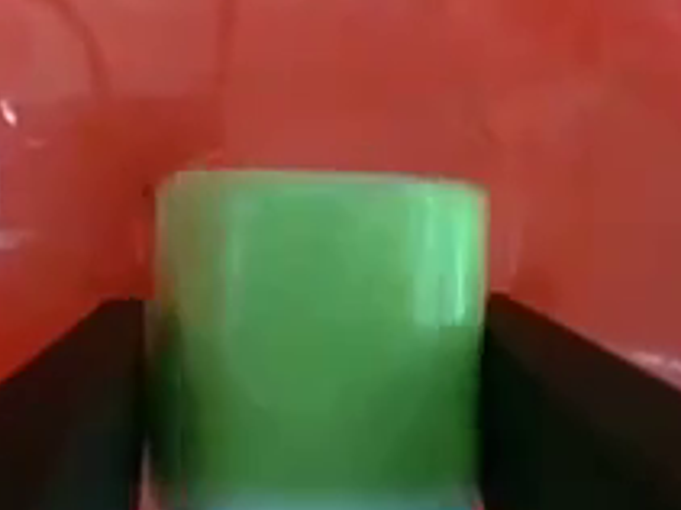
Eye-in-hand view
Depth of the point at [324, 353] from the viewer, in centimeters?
9.4 centimeters
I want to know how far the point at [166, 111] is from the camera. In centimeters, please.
13.1 centimeters
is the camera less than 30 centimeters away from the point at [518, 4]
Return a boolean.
true
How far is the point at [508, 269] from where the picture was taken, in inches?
5.6 inches
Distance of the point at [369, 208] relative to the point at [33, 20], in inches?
2.3 inches
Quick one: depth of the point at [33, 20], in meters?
0.126 meters
